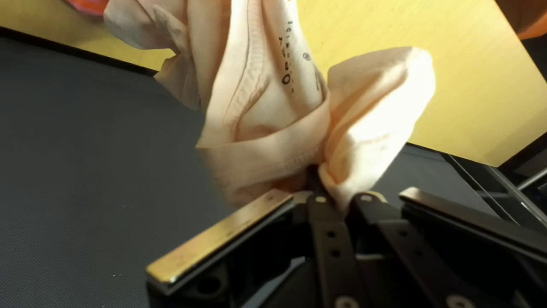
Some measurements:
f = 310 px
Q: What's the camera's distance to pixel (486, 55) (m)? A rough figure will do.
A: 0.91 m.
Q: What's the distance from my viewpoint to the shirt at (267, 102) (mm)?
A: It's roughly 165 mm from the lens.
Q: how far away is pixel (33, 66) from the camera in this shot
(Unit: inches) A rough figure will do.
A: The camera is 17 in from pixel (33, 66).
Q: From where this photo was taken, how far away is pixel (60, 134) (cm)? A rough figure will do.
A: That's 38 cm.
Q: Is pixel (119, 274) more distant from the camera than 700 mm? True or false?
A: False
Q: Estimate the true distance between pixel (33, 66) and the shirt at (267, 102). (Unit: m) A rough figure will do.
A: I'd say 0.43 m.
